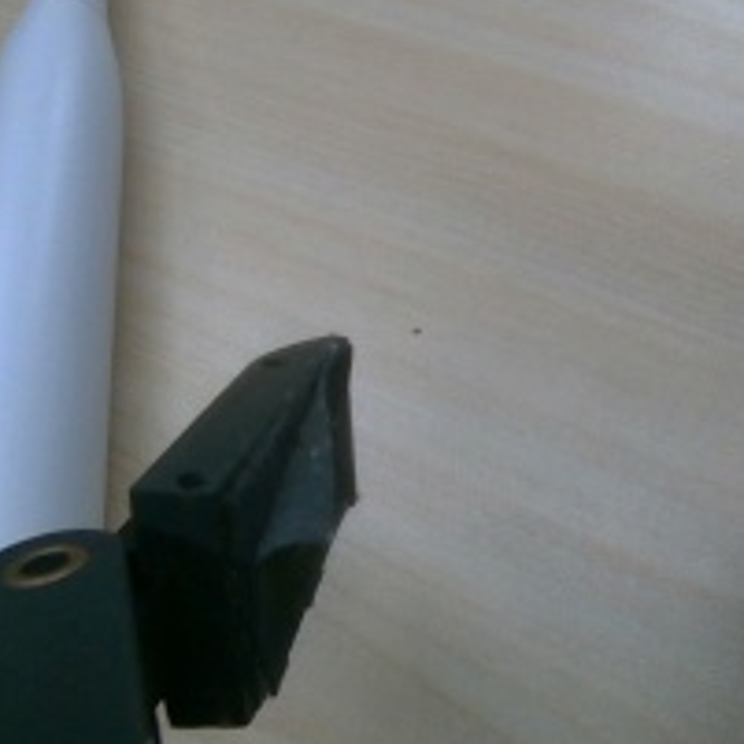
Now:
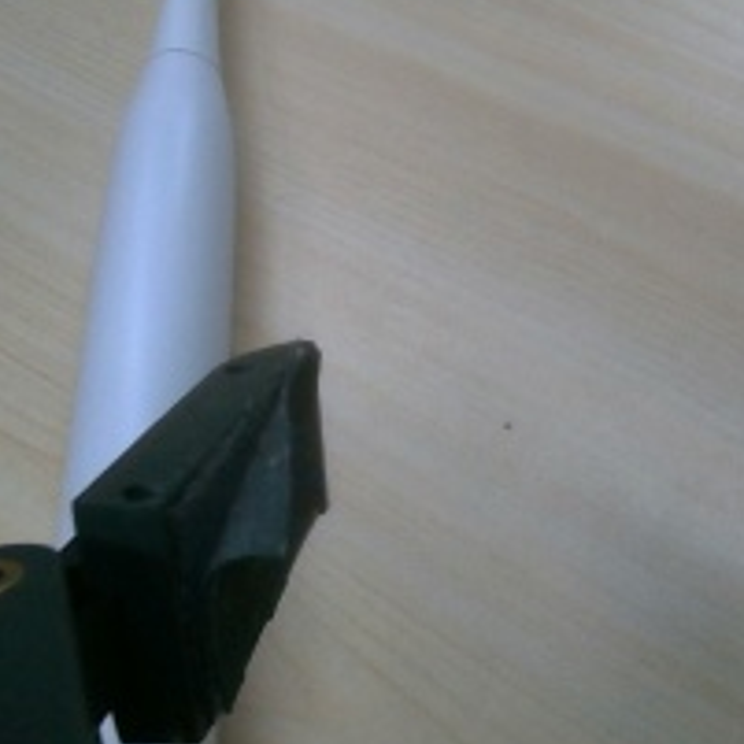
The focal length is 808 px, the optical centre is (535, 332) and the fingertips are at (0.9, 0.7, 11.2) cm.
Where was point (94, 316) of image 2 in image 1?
out of view
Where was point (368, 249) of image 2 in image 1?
[265, 178]
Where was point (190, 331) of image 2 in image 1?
[74, 270]
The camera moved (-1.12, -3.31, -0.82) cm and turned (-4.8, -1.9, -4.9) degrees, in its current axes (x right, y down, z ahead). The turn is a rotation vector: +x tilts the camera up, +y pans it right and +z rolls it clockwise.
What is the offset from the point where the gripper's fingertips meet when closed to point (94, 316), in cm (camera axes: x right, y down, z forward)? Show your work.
Same point in image 1: out of view, so can't triangulate
Depth by eye: about 14.8 cm
Right of the camera = (x - centre x) * depth / focal length = (94 - 535) * 14.8 / 808 = -8.1 cm
Down from the camera = (y - centre y) * depth / focal length = (316 - 332) * 14.8 / 808 = -0.3 cm
From the fingertips = (right, down, depth) - fingertips = (-8.1, -0.3, 14.8) - (0.9, 0.7, 11.2) = (-9.0, -1.0, 3.6) cm
Would closing now pinch that exact spot? no
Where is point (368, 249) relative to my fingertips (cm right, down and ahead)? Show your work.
Same point in image 1: (265, 178)
Lens distortion: small
With the camera's turn undone = (265, 178) rotated by (4.8, 1.9, 4.9) degrees = (306, 87)
Disparity in y = 87 - 249 = -162 px
Pixels from centre = 87 - 332 = -245 px
Depth = (focal length * move down - pixels from centre * move ahead) / disparity = (808 * (-3.31) - (-245) * (-0.82)) / (-162) = (-2674.48 - 200.9) / (-162) = -2875.38 / (-162) = 17.7 cm
Right of the camera = (x - centre x) * depth / focal length = (368 - 535) * 17.7 / 808 = -3.7 cm
Down from the camera = (y - centre y) * depth / focal length = (249 - 332) * 17.7 / 808 = -1.8 cm
From the fingertips = (right, down, depth) - fingertips = (-3.7, -1.8, 17.7) - (0.9, 0.7, 11.2) = (-4.6, -2.5, 6.5) cm
Would closing now pinch that exact spot? no
